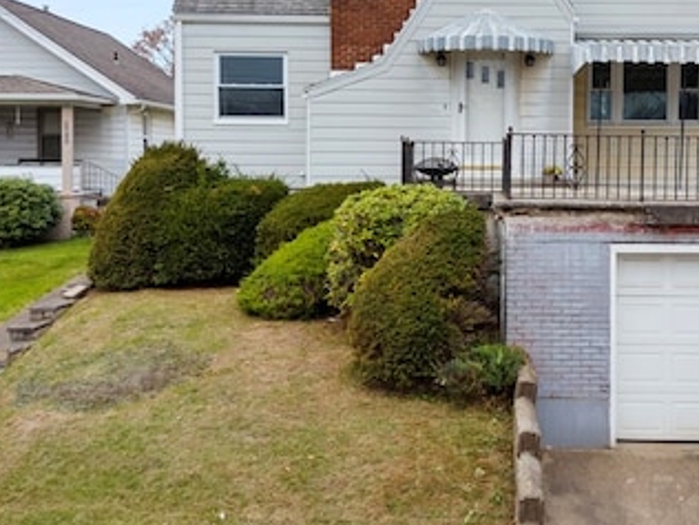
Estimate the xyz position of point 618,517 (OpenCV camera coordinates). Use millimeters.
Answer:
(2363, 2231, 7305)

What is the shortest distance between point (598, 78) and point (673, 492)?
336 inches

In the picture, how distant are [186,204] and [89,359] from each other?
3174 millimetres

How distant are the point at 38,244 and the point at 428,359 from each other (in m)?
14.3

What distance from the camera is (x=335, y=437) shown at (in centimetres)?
785

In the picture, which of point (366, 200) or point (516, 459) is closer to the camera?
point (516, 459)

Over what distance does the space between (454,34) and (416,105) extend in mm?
1375

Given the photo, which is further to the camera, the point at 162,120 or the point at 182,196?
the point at 162,120

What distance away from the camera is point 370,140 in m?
13.9

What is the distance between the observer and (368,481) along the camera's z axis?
712 cm

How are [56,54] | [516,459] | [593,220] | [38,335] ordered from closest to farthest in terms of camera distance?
[516,459] < [593,220] < [38,335] < [56,54]

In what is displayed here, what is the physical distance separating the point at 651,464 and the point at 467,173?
6.27 metres

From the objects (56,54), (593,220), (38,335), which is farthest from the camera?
(56,54)

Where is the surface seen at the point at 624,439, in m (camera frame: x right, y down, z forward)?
(2.97, 1.90, 8.91)

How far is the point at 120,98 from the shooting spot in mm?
23886

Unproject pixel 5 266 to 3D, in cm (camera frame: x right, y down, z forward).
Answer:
(-650, 5, 1736)

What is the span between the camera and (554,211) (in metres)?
8.90

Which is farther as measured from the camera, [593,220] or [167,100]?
[167,100]

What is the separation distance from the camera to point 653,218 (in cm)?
854

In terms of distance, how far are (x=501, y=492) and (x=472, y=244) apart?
3.03 m

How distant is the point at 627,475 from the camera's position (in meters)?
8.12

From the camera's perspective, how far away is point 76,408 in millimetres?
9092

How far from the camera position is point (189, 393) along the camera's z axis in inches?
355
